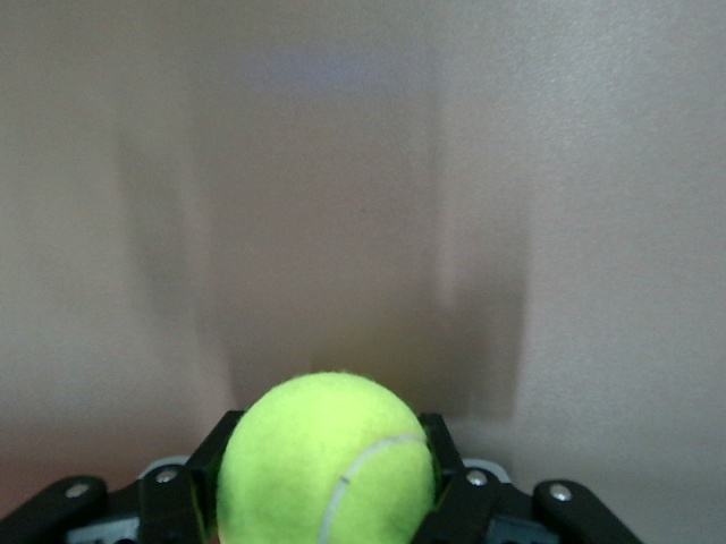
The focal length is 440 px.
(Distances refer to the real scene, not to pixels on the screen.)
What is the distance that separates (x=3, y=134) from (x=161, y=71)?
0.072 meters

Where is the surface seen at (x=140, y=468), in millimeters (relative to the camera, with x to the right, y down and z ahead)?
(-93, 80, 179)

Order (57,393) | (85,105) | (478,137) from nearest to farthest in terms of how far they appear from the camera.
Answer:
1. (478,137)
2. (85,105)
3. (57,393)

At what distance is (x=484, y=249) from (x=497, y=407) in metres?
0.052

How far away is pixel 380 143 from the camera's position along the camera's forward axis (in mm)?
139

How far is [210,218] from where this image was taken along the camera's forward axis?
154 millimetres

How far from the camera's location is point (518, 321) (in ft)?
0.453

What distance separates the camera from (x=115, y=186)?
0.525ft

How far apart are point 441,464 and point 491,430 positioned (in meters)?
0.032

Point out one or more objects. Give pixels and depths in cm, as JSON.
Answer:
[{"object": "tennis ball", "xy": [327, 460], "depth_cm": 11.3}]

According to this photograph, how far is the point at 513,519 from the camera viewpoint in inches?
4.04

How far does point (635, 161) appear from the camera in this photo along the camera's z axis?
0.125 m

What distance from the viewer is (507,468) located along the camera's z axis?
5.75 inches

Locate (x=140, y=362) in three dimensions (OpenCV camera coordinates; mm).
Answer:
(-88, 34, 169)

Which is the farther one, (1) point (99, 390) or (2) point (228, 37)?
(1) point (99, 390)

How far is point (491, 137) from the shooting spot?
0.132 meters

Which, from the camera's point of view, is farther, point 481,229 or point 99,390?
point 99,390

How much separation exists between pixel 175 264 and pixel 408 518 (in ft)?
0.377
